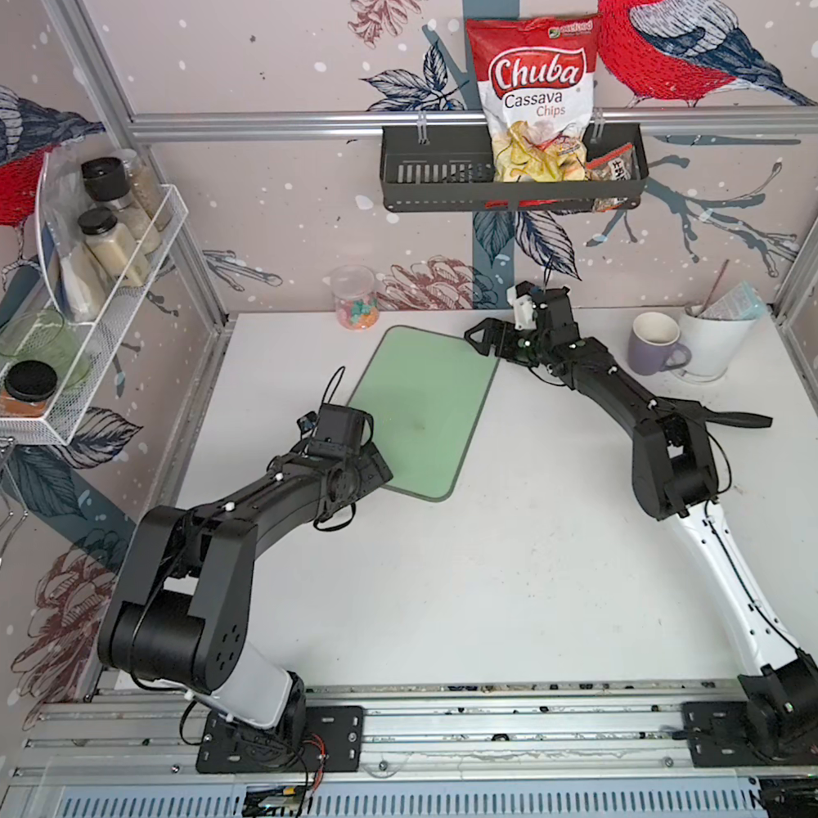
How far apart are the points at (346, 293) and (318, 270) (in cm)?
8.9
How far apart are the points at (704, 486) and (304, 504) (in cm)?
48.7
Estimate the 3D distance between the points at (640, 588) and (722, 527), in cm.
21.8
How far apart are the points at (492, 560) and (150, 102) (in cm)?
88.1
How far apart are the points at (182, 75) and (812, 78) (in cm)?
96.6
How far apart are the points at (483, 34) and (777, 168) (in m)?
0.602
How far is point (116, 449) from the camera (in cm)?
94.3
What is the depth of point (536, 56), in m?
0.795
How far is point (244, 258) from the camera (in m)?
1.180
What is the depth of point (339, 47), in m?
0.885
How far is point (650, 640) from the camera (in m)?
0.831
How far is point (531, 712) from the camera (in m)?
0.776
